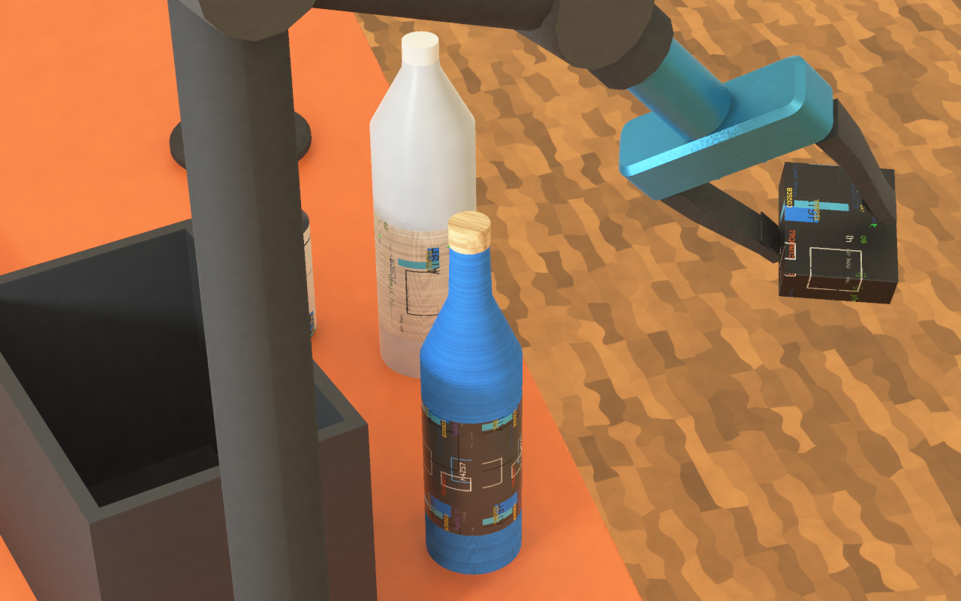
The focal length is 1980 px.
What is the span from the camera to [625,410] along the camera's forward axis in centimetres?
323.1

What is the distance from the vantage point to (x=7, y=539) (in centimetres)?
156.1

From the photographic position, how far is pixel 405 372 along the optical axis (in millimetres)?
1749

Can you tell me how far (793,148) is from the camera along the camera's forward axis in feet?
3.949

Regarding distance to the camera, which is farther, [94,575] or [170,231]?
[170,231]

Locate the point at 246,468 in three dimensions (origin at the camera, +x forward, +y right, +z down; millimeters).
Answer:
(1068, -126, 90)

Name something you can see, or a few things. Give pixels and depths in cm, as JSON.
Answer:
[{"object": "bottle", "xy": [417, 197], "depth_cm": 163.9}]

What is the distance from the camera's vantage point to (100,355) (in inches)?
61.64

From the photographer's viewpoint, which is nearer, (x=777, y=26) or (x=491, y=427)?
(x=491, y=427)

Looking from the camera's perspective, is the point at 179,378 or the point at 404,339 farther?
the point at 404,339

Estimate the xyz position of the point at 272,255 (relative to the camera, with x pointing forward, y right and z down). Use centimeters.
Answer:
(99.1, -10.4, -2.2)

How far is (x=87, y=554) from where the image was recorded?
1.297m

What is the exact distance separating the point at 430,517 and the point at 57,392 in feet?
1.021

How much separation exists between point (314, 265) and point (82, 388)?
0.372 meters

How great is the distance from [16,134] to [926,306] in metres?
1.871

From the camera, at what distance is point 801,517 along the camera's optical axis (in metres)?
3.015

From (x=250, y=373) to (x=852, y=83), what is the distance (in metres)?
3.253

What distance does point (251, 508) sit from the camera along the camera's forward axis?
1.084 m
